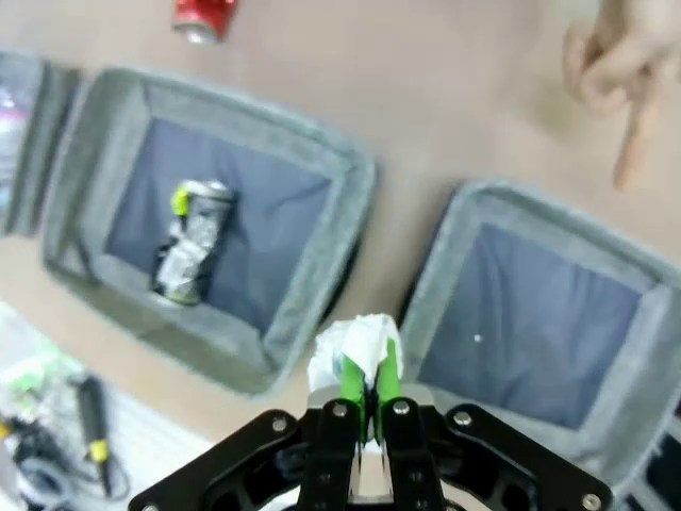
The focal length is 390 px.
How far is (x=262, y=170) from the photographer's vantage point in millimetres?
352

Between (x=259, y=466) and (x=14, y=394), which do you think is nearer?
(x=259, y=466)

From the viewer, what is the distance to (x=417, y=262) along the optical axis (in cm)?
35.2

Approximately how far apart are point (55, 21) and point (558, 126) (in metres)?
0.643

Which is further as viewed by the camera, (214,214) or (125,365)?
(125,365)

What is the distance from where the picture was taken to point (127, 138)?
1.171 feet

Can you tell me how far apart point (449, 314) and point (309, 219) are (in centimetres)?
15.4

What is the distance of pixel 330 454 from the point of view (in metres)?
0.088

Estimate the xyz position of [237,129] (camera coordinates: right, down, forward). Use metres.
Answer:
(-0.096, -0.129, 0.350)

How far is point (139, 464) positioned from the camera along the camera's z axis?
577 mm

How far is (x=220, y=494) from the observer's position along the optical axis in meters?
0.082

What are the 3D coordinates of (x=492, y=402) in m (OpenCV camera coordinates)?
(0.152, 0.136, 0.351)

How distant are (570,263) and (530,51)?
21.4 centimetres

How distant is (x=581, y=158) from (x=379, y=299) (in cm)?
24.7

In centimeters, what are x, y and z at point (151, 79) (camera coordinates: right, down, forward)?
(-17.4, -17.3, 30.7)

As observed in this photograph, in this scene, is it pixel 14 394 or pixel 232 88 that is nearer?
pixel 232 88

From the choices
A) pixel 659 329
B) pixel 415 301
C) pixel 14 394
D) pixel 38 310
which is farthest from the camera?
pixel 14 394

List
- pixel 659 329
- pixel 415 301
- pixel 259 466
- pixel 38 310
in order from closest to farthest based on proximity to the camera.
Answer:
pixel 259 466 → pixel 415 301 → pixel 659 329 → pixel 38 310

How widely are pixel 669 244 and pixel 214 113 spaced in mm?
503

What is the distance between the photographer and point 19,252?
403mm

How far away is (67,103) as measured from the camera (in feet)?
1.155

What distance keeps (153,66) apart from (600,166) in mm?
482

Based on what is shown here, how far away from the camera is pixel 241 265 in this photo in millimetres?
363
